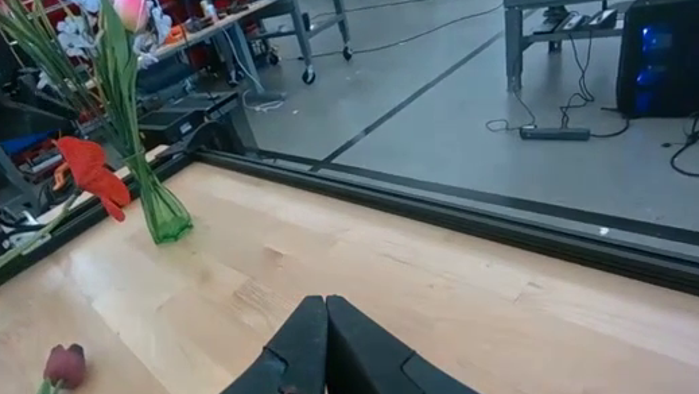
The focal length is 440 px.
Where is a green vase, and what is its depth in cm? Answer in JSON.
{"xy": [169, 219], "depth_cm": 59.8}
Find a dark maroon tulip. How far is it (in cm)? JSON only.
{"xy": [66, 363], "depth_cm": 42.4}
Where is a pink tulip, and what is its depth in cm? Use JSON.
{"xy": [132, 23], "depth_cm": 45.6}
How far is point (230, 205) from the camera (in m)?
0.64
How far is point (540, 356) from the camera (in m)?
0.31
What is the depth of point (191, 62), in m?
4.16
